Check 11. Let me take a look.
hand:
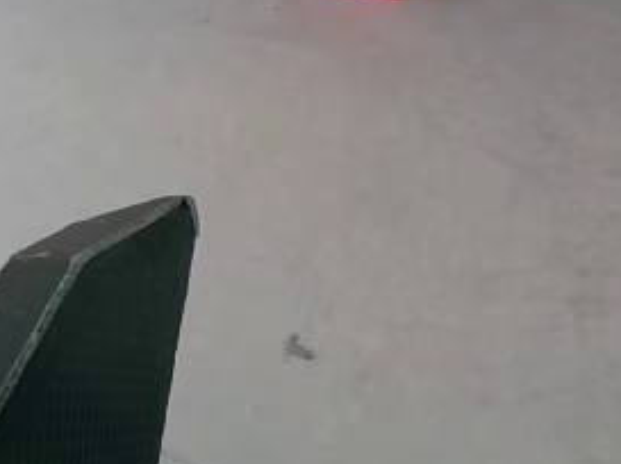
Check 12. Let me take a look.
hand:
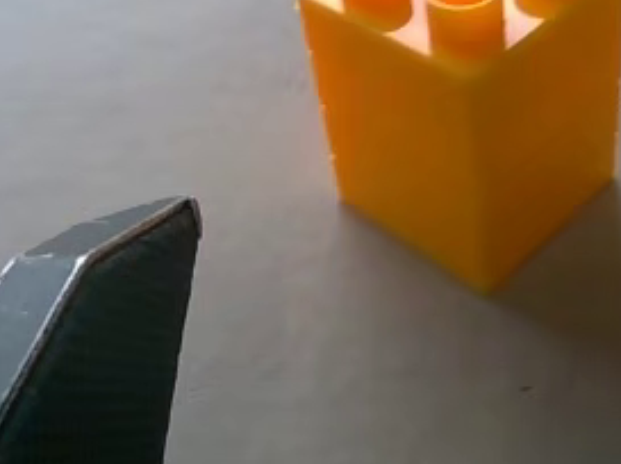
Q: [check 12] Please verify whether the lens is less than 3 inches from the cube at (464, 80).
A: Nope.
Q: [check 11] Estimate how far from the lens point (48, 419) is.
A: 3 inches.
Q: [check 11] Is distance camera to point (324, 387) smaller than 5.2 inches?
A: Nope.
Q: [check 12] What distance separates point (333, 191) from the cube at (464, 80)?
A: 2 inches.
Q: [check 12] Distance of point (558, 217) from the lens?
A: 5 inches.
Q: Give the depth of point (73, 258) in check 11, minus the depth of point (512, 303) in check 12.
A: -2 inches.
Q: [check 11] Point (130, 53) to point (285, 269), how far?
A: 4 inches.
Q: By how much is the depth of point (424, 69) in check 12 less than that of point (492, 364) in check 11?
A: 4 inches.
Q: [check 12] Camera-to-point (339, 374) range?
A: 5 inches.
